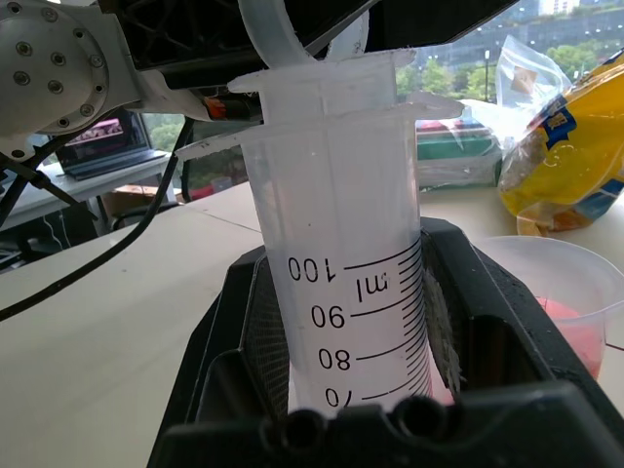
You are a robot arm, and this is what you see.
The real-world distance between the spot at pixel (571, 221) and the spot at pixel (442, 234) is approximately 341 millimeters.
The camera is separated from the spot at pixel (571, 221) by 349 millimeters.
Seen from the camera, the spot at pixel (241, 82) lies at a depth of 71 millimeters.
Weighing the spot at pixel (489, 122) against the spot at pixel (299, 361) for camera distance, the nearer is the spot at pixel (299, 361).
Measured from the camera, the farther of the spot at pixel (360, 273) and the spot at pixel (28, 148) is the spot at pixel (28, 148).
In camera coordinates, the spot at pixel (442, 234) has a depth of 82 millimeters.
The distance from the spot at pixel (241, 82) to the spot at pixel (28, 148) is 186 millimeters.
